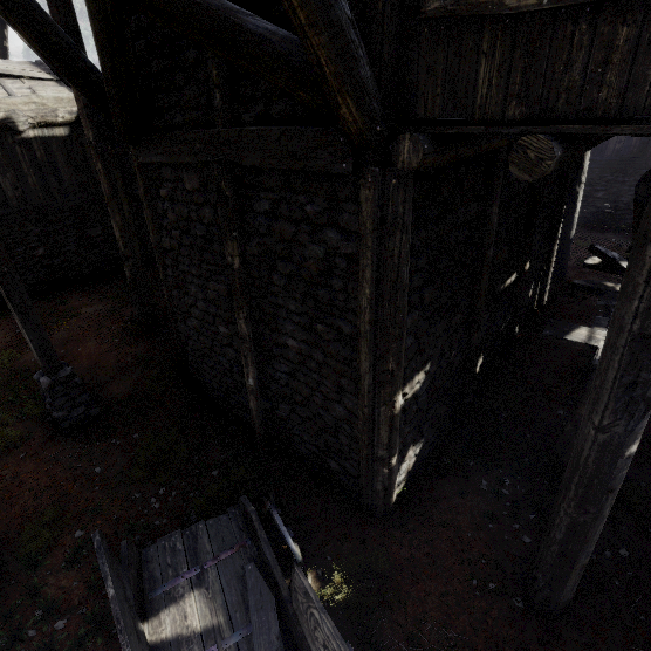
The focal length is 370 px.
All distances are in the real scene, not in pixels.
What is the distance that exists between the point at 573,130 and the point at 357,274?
2.18m

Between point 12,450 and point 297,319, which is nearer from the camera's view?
point 297,319

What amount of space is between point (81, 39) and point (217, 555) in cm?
913

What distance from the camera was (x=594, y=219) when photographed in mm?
15914

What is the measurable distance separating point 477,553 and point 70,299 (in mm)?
12719

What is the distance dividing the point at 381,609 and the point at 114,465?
16.6 feet

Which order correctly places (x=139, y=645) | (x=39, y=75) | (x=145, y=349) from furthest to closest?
(x=39, y=75)
(x=145, y=349)
(x=139, y=645)

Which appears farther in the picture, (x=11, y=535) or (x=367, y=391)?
(x=11, y=535)

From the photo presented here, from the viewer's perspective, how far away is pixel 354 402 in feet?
16.6

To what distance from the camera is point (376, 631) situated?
15.1 ft

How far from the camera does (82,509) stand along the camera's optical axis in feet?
19.5

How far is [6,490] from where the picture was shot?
6.24 metres

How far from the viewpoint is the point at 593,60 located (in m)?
2.50

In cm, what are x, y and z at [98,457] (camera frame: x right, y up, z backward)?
(-423, -246, -689)

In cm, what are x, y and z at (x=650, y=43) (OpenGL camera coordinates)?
(197, 171, -232)

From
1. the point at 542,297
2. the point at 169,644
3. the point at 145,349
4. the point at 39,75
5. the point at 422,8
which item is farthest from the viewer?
the point at 39,75

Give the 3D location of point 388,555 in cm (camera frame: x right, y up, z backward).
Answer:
(89, -327, -536)

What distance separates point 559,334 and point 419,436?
267cm

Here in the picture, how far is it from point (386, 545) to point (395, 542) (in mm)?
124

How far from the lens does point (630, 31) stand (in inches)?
92.6

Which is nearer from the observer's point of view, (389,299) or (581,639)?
(389,299)

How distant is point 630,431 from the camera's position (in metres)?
3.21

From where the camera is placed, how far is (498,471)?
20.9ft
